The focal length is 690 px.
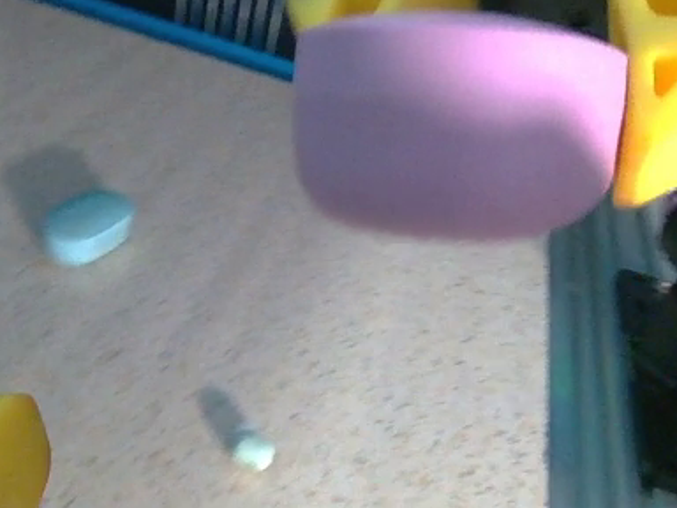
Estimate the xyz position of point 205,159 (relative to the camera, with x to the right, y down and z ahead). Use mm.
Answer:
(-107, -77, 556)

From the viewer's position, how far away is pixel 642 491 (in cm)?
39.4

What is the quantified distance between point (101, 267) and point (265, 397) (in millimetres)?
139

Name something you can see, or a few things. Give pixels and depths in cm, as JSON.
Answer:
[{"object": "pale earbud", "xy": [242, 441], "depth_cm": 35.3}, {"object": "pale blue closed case", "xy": [89, 226], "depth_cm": 43.1}]

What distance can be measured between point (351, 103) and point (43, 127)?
52.5 cm

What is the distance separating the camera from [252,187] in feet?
1.777

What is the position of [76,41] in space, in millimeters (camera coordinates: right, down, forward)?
(-257, -208, 667)

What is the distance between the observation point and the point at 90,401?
36.7 cm

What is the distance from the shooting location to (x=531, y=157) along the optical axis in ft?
0.256

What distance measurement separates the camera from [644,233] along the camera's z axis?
615 mm

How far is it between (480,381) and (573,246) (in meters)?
0.202

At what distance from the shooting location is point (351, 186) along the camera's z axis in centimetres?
8.3

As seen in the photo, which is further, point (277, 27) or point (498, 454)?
point (277, 27)

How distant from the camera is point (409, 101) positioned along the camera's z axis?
0.251 ft

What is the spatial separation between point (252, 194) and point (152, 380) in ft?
0.624

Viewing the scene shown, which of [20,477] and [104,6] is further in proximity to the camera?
[104,6]

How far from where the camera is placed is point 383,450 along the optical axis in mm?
379

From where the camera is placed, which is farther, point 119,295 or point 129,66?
point 129,66
